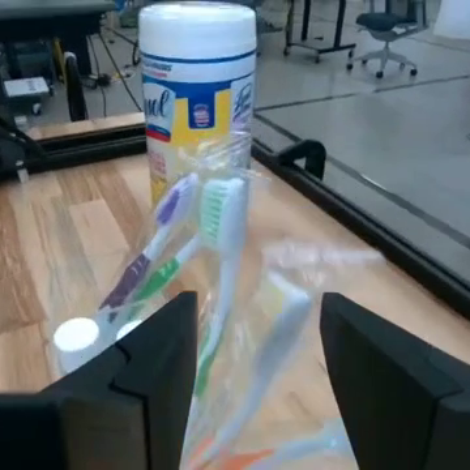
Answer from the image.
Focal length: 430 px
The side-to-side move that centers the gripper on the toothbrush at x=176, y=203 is 3.1 centimeters to the left.
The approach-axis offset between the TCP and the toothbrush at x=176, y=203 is 9.9 centimeters.
